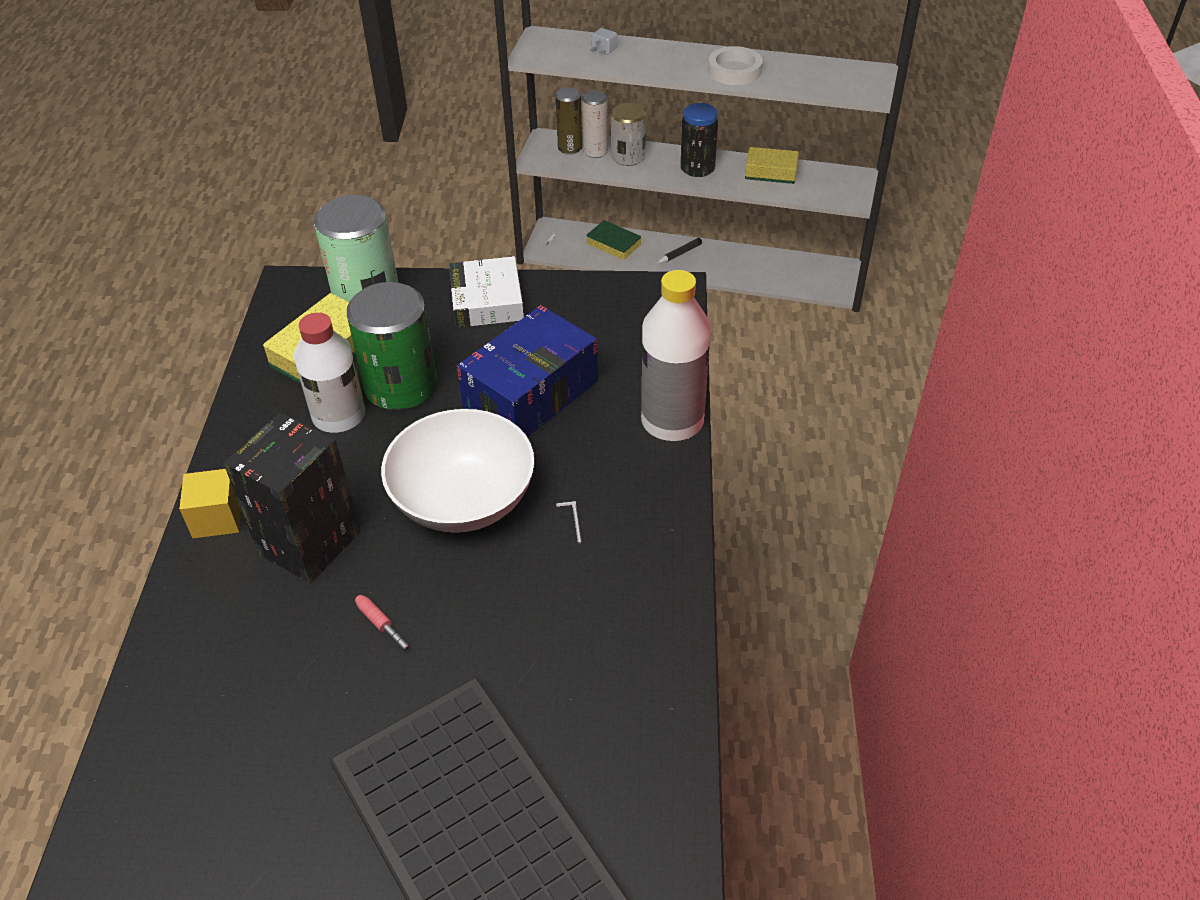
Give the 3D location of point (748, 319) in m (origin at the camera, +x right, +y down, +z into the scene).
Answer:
(0.320, -0.281, 2.495)

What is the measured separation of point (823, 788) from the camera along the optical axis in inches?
69.59

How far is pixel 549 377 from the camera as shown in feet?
3.630

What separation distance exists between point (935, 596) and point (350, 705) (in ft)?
2.386

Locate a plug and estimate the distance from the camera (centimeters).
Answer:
[379,620], 97.6 centimeters

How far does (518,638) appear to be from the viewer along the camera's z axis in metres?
0.976

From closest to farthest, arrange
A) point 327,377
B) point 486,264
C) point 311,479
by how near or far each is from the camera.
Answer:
point 311,479
point 327,377
point 486,264

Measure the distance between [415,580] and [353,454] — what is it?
16.9 centimetres

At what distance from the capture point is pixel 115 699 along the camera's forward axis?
94.2cm

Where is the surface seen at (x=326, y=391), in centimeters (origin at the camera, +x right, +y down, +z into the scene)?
(-25.9, -5.6, 109.8)

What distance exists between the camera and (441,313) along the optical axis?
1.257 m

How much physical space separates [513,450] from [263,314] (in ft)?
1.205

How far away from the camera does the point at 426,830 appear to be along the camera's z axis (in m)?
0.845

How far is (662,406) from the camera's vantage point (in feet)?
3.587

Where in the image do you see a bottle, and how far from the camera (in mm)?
(675, 361), 1047 mm

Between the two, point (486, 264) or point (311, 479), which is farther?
point (486, 264)

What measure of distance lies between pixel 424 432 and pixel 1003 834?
66.0 cm

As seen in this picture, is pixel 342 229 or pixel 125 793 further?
pixel 342 229

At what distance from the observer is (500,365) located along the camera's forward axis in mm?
1113
